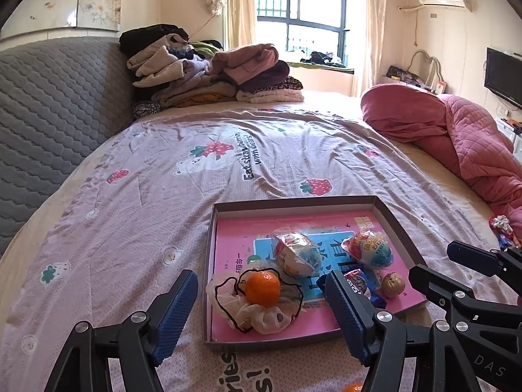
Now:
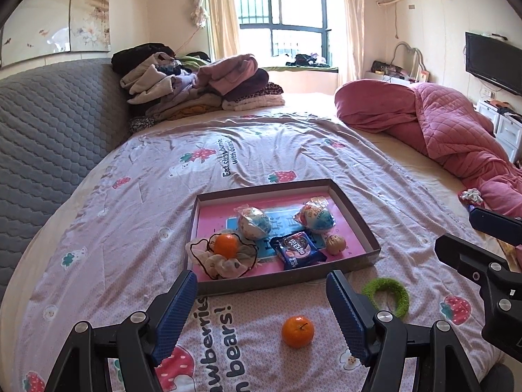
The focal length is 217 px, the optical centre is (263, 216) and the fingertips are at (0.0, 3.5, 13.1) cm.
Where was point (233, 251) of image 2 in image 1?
[274, 298]
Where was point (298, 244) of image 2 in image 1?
[355, 287]
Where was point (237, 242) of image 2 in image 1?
[278, 283]
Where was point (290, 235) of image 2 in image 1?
[344, 273]
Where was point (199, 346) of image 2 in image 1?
out of view
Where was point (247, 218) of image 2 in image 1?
[292, 250]
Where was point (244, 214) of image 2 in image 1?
[287, 242]
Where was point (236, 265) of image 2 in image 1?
[279, 318]
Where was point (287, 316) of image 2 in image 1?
[342, 381]
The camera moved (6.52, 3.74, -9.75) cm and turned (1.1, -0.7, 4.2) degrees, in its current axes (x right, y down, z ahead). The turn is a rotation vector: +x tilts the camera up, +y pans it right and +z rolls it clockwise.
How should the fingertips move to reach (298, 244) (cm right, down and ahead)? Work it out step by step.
Same point in image 1: (355, 287)
Lens distortion: too large to triangulate
Estimated depth ~ 32.8 cm
Right of the camera = (x - centre x) * depth / focal length = (298 - 263) * 32.8 / 217 = 5.3 cm
Down from the camera = (y - centre y) * depth / focal length = (244 - 216) * 32.8 / 217 = 4.2 cm
From the fingertips = (right, down, depth) - fingertips = (5.3, 4.2, 32.8) - (0.0, 3.5, 13.1) = (5.3, 0.7, 19.7) cm
Between the fingers? no
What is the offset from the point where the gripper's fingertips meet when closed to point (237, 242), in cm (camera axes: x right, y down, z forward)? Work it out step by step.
Same point in image 1: (278, 283)
Lens distortion: small
Corrected for the turn = (278, 283) rotated by (-1.1, 0.7, -4.2) degrees = (286, 286)
Disparity in x = 286 - 237 = 49 px
Pixels from centre = 286 - 263 = 23 px
Depth = (focal length * move right - pixels from centre * move ahead) / disparity = (217 * 6.52 - 23 * (-9.75)) / 49 = (1414.84 - (-224.25)) / 49 = 1639.09 / 49 = 33.5 cm
Right of the camera = (x - centre x) * depth / focal length = (237 - 263) * 33.5 / 217 = -4.0 cm
Down from the camera = (y - centre y) * depth / focal length = (242 - 216) * 33.5 / 217 = 4.0 cm
From the fingertips = (right, down, depth) - fingertips = (-4.0, 4.0, 33.5) - (0.0, 3.5, 13.1) = (-4.0, 0.5, 20.4) cm
Between the fingers? no
